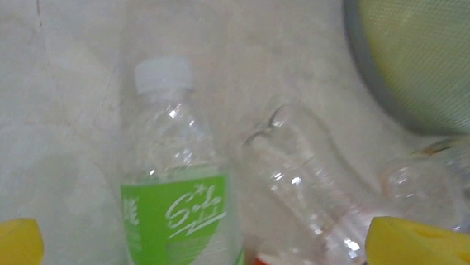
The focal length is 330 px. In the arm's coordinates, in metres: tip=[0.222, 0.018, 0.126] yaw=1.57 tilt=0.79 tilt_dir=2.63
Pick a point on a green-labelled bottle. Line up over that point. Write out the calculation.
Green-labelled bottle: at (177, 218)
Where the gripper would land: (144, 217)
Gap right in the picture ≈ 0.013 m
Gap up in the picture ≈ 0.000 m
Picture right, in the arm's axes = (cos(yaw), sin(yaw)) = (cos(1.57), sin(1.57)) = (0.001, 1.000)
Picture up, in the arm's axes = (-sin(yaw), cos(yaw)) = (-1.000, 0.001)
Move = gap right · picture right + gap up · picture up = 0.013 · (0.001, 1.000) + 0.000 · (-1.000, 0.001) = (0.000, 0.013) m
Goal = tip + move = (0.222, 0.018) + (0.000, 0.013) = (0.222, 0.031) m
Length of the move = √(0.000² + 0.013²) = 0.013 m
Lined up to begin with (within 0.02 m)? 0.013 < 0.02, so yes
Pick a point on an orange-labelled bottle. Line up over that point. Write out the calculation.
Orange-labelled bottle: at (305, 202)
Where the gripper would land: (144, 217)
Gap right in the picture ≈ 0.141 m
Gap up in the picture ≈ 0.000 m
Picture right, in the arm's axes = (cos(yaw), sin(yaw)) = (cos(1.57), sin(1.57)) = (0.001, 1.000)
Picture up, in the arm's axes = (-sin(yaw), cos(yaw)) = (-1.000, 0.001)
Move = gap right · picture right + gap up · picture up = 0.141 · (0.001, 1.000) + 0.000 · (-1.000, 0.001) = (0.000, 0.141) m
Goal = tip + move = (0.222, 0.018) + (0.000, 0.141) = (0.222, 0.159) m
Length of the move = √(0.000² + 0.141²) = 0.141 m
Lined up to begin with (within 0.02 m)? 0.141 ≥ 0.02, so no
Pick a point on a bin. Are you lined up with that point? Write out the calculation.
Bin: at (420, 20)
Where the gripper would land: (144, 217)
Gap right in the picture ≈ 0.180 m
Gap up in the picture ≈ 0.122 m
Picture right, in the arm's axes = (cos(yaw), sin(yaw)) = (cos(1.57), sin(1.57)) = (0.001, 1.000)
Picture up, in the arm's axes = (-sin(yaw), cos(yaw)) = (-1.000, 0.001)
Move = gap right · picture right + gap up · picture up = 0.180 · (0.001, 1.000) + 0.122 · (-1.000, 0.001) = (-0.122, 0.180) m
Goal = tip + move = (0.222, 0.018) + (-0.122, 0.180) = (0.100, 0.198) m
Length of the move = √((-0.122)² + 0.180²) = 0.217 m
Lined up (within 0.02 m)? 0.217 ≥ 0.02, so no
